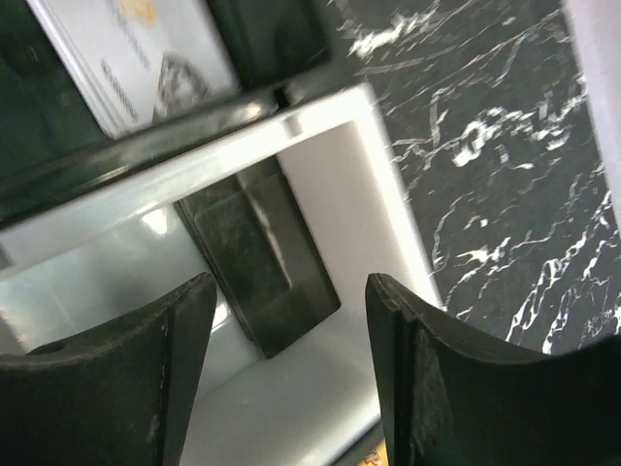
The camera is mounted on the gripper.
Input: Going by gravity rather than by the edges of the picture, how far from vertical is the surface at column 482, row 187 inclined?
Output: 90 degrees.
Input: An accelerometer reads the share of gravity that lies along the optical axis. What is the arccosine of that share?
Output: 30 degrees.
